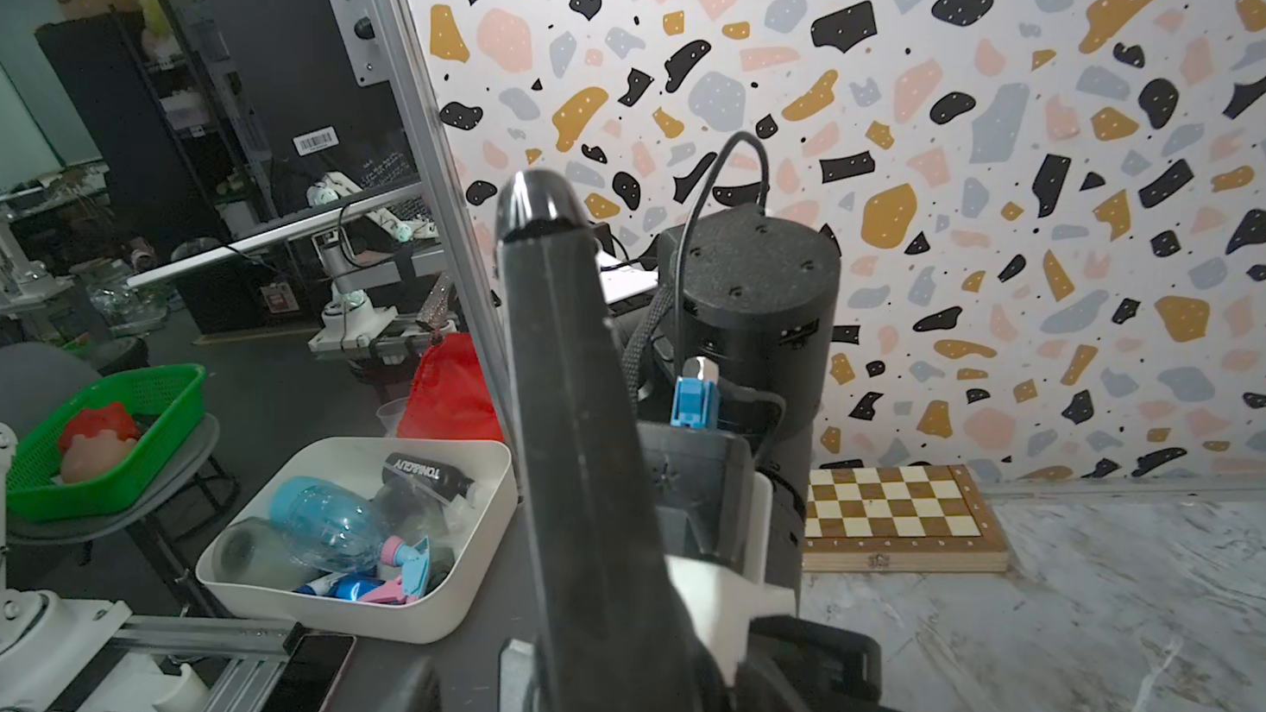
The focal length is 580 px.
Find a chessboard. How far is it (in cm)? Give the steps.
Location: (908, 518)
Edges: (906, 466), (906, 571)
Size in the image = 571 - 466 = 105 px
Real size ≈ 12.0 cm
Distance from the camera = focal length · real size / size in the image = 580 · 12.0 / 105 = 66.3 cm
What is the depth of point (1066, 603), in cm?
54.8
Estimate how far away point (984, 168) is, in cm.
58.5
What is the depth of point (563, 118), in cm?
63.0
